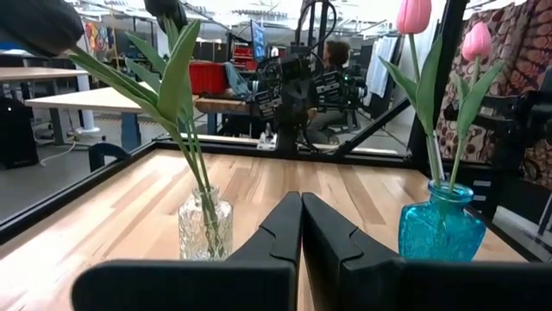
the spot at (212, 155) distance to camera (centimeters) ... 76.0
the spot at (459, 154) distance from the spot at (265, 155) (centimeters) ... 50.9
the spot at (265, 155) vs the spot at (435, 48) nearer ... spot at (435, 48)
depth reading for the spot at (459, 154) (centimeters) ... 32.6
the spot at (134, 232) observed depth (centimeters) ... 40.8
